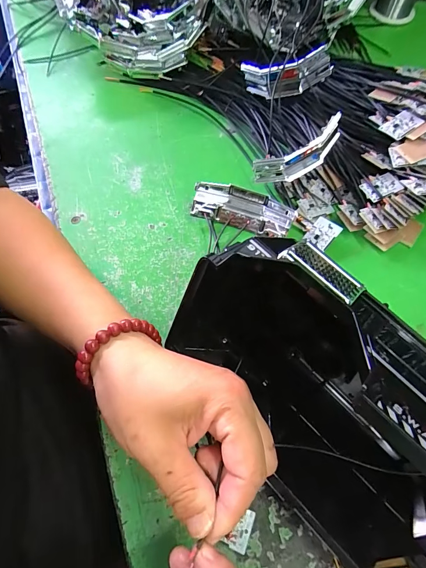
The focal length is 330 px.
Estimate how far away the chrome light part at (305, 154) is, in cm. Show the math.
Endpoints: (255, 181), (340, 132)
Actual size ≈ 9.6 cm
Size in pixels = √((340 - 255)² + (181 - 132)²) = 98 px
Distance from the camera = focal length · actual size / size in pixels = 330 · 9.6 / 98 = 32.3 cm
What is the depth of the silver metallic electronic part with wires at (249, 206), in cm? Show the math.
Endpoints: (194, 195), (292, 223)
Actual size ≈ 10.1 cm
Size in pixels = √((292 - 194)² + (223 - 195)²) = 102 px
Distance from the camera = focal length · actual size / size in pixels = 330 · 10.1 / 102 = 32.7 cm
